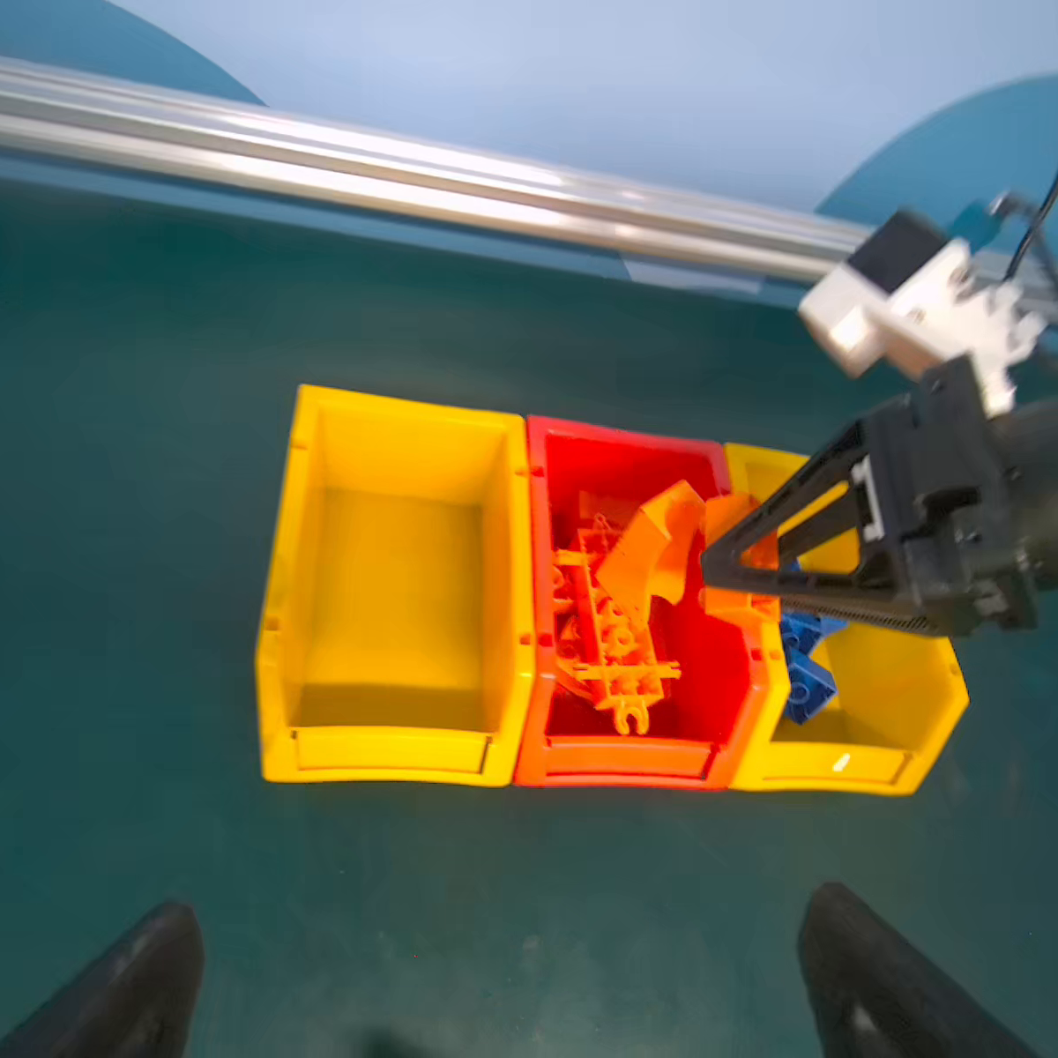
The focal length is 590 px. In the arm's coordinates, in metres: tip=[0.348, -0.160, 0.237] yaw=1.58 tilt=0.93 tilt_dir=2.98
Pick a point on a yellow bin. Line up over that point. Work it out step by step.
Yellow bin: at (393, 648)
Spot straight below the gripper: (389, 884)
Offset right in the image ~ -0.005 m
Offset up in the image ~ 0.113 m
Image right, in the arm's axes = (cos(yaw), sin(yaw)) = (cos(1.58), sin(1.58)) = (-0.009, 1.000)
Image up, in the arm's axes = (-sin(yaw), cos(yaw)) = (-1.000, -0.009)
Move = offset right * image right + offset up * image up = -0.005 * (-0.009, 1.000) + 0.113 * (-1.000, -0.009) = (-0.113, -0.006) m
Goal = tip + move = (0.348, -0.160) + (-0.113, -0.006) = (0.235, -0.166) m
Length of the move = sqrt((-0.113)**2 + (-0.006)**2) = 0.113 m
Lined up before moving (within 0.02 m)? 0.113 >= 0.02, so no
